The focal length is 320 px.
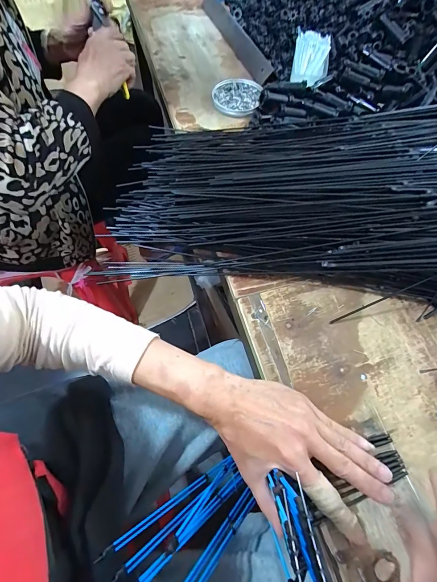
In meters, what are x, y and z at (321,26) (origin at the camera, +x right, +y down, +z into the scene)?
(0.200, -0.515, 0.628)

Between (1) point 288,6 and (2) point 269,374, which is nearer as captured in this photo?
(2) point 269,374

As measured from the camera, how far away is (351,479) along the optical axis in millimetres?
289

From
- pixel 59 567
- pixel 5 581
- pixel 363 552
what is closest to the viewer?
pixel 5 581

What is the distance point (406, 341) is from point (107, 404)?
37.4cm

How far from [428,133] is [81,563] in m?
0.675

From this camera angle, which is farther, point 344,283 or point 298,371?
point 344,283

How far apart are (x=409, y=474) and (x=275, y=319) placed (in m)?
0.197

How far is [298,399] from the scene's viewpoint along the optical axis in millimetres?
314

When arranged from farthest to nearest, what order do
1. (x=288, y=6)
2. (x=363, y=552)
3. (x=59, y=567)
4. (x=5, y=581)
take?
(x=288, y=6) → (x=59, y=567) → (x=363, y=552) → (x=5, y=581)

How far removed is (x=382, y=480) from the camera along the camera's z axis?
0.295 metres

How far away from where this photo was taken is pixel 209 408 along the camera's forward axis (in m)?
0.311

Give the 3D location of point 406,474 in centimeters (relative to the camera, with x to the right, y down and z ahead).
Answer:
(17.9, 17.5, 30.6)

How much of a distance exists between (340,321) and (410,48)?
50.1cm

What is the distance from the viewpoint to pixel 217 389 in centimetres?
31.4

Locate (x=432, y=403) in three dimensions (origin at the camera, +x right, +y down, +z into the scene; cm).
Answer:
(22.5, 11.9, 34.0)

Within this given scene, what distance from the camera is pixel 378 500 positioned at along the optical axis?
28.7 centimetres

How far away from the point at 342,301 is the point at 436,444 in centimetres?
17.1

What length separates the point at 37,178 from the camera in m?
0.432

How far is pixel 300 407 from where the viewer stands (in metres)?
0.306

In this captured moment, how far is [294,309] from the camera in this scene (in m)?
0.386

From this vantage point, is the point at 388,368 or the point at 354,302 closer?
the point at 388,368

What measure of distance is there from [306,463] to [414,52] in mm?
656
